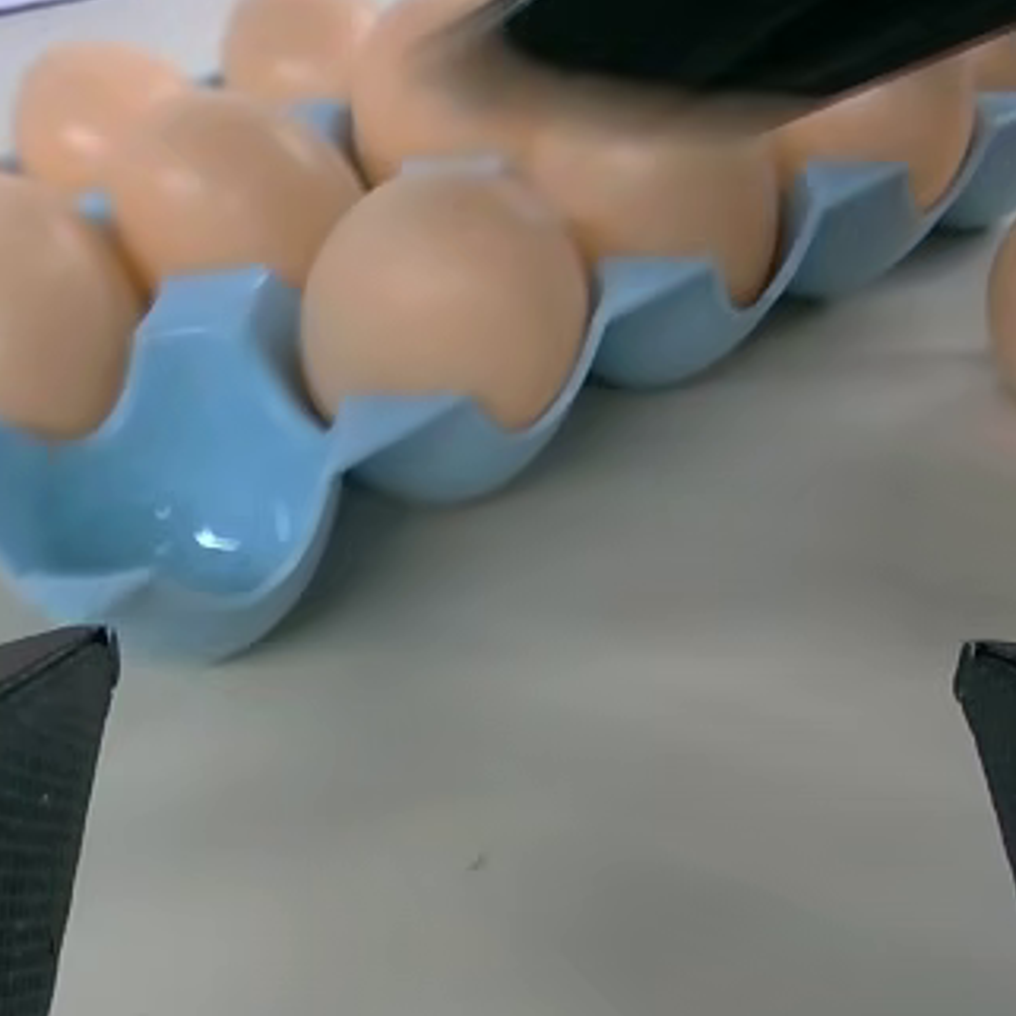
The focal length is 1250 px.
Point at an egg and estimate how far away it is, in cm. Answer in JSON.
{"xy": [447, 289], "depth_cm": 17.7}
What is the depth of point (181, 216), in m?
0.193
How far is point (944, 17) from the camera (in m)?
0.122
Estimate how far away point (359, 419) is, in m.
0.174
